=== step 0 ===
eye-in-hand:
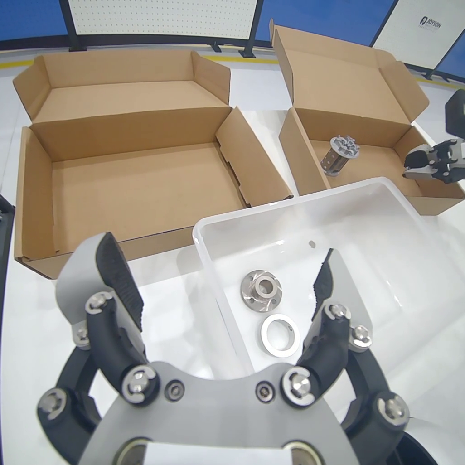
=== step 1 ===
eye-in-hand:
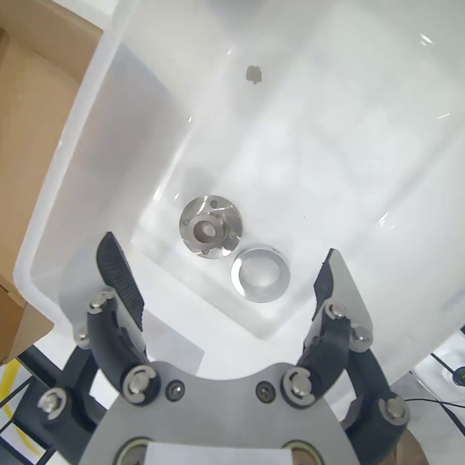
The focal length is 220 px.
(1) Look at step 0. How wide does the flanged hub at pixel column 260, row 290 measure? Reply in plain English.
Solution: 0.06 meters
